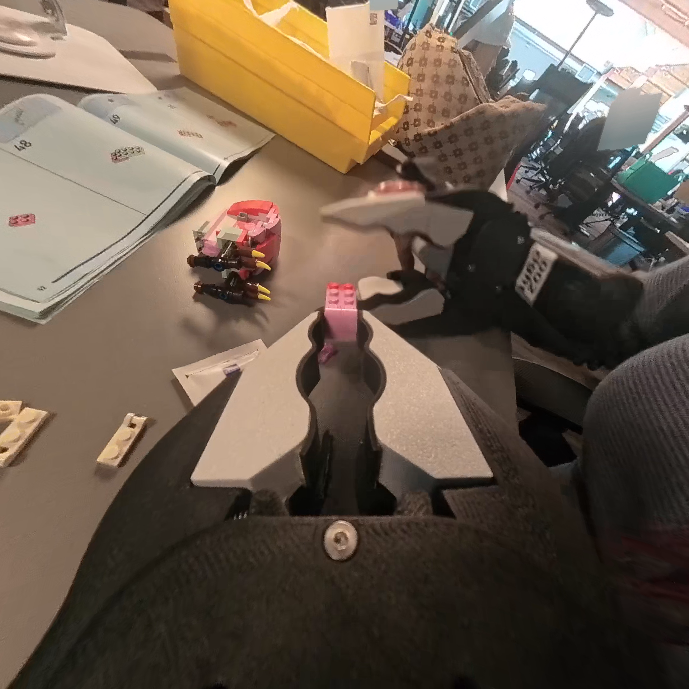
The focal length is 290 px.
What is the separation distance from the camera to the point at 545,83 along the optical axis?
175.1 cm

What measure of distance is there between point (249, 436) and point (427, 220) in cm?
16.9

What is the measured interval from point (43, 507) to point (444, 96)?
0.716m

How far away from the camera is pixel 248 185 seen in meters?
0.300

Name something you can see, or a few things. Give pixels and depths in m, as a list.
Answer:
- pink brick (341, 317): 0.141 m
- table (112, 336): 0.156 m

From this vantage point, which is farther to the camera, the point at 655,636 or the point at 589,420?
the point at 589,420

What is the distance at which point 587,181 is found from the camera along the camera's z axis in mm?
3668

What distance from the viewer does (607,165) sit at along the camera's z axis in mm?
3615

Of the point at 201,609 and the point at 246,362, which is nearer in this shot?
the point at 201,609

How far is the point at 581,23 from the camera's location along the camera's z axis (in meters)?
3.884

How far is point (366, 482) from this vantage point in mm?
163

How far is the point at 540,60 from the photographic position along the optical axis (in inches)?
162.36

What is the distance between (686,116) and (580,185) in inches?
63.06

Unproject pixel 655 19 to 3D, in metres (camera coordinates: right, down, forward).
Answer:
(4.157, -4.349, 3.864)

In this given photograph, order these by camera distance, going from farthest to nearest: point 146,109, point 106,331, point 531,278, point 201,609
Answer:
point 146,109 > point 531,278 > point 106,331 > point 201,609

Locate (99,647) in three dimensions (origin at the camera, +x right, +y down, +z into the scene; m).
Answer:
(-0.033, 0.041, 0.039)

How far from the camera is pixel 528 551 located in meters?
0.052

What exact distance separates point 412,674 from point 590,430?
290 millimetres
